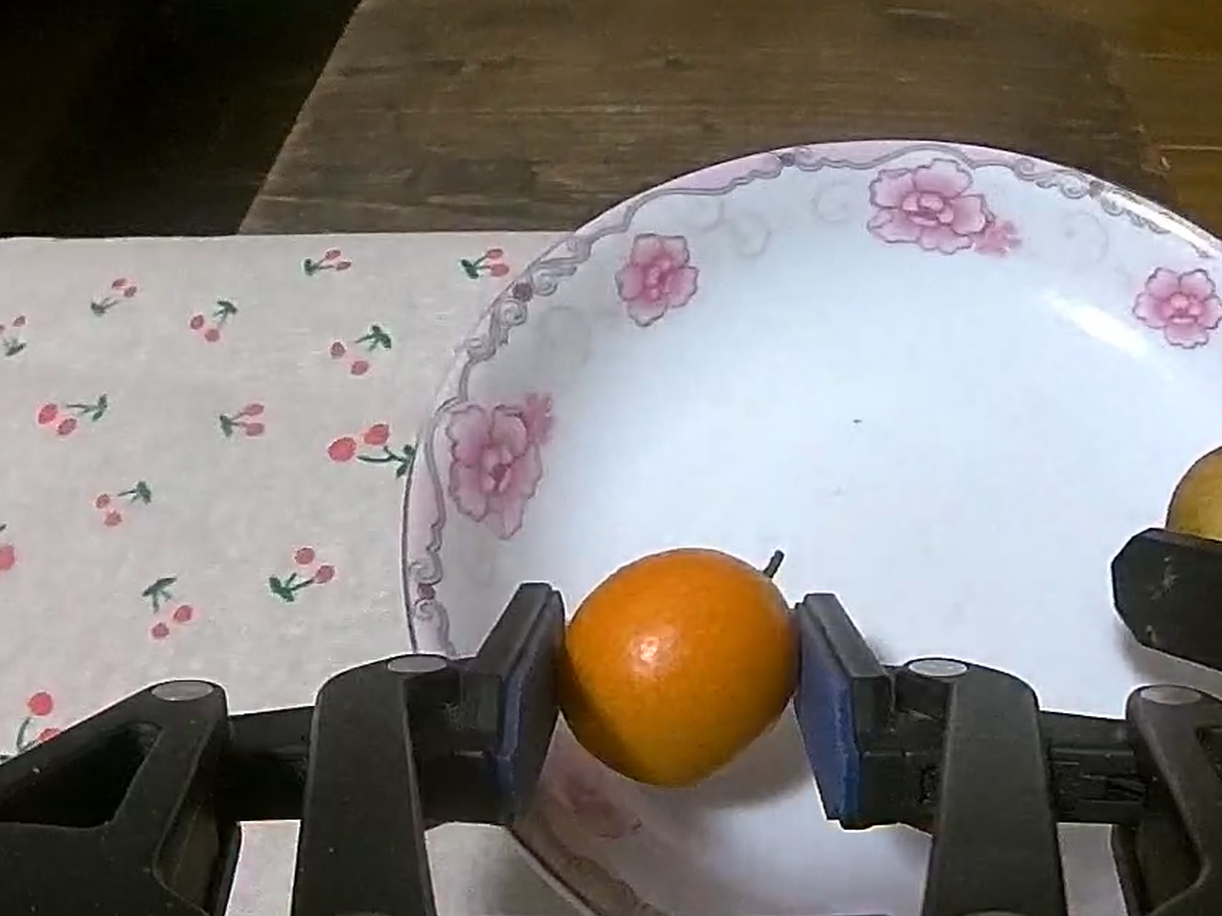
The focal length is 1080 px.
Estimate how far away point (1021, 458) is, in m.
0.21
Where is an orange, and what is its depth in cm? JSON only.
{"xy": [676, 655], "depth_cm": 13.5}
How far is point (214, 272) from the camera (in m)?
0.26
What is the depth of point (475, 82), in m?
0.34
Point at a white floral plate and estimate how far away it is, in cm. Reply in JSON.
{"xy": [940, 376], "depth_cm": 22.6}
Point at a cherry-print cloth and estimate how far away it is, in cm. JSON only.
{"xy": [61, 481], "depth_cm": 21.6}
